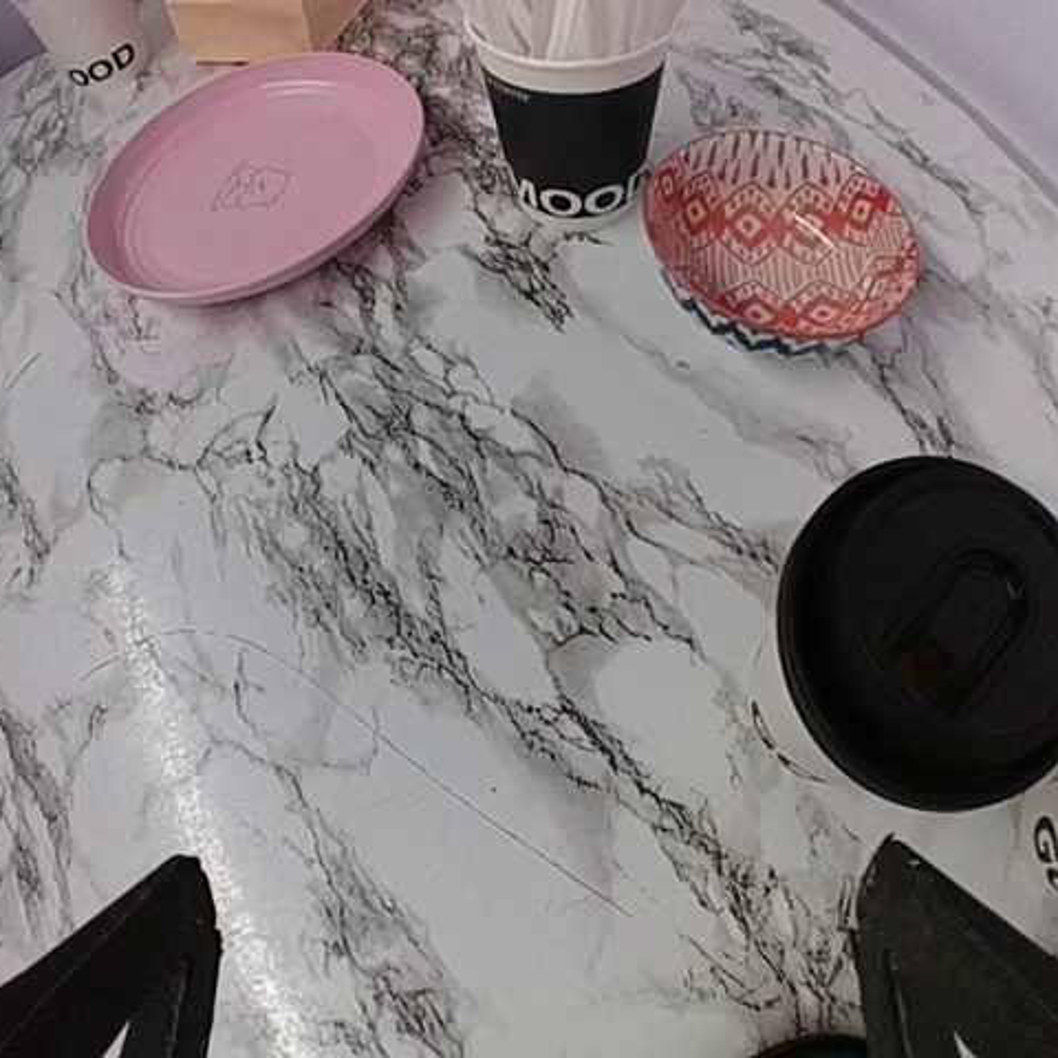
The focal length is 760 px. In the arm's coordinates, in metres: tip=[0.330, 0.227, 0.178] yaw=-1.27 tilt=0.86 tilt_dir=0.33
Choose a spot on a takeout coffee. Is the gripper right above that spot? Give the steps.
Takeout coffee: pixel (935, 633)
Where the gripper would land: (554, 864)
Gap right in the picture ≈ 0.088 m
Gap up in the picture ≈ 0.047 m
Picture right, in the arm's axes = (cos(yaw), sin(yaw)) = (cos(-1.27), sin(-1.27)) = (0.296, -0.955)
Picture up, in the arm's axes = (-sin(yaw), cos(yaw)) = (0.955, 0.296)
Move = gap right * picture right + gap up * picture up = 0.088 * (0.296, -0.955) + 0.047 * (0.955, 0.296) = (0.071, -0.070) m
Target = tip + move = (0.330, 0.227) + (0.071, -0.070) = (0.401, 0.157) m
Length of the move = sqrt(0.071^2 + (-0.070)^2) = 0.100 m
Lined up (within 0.02 m)? 0.100 >= 0.02, so no
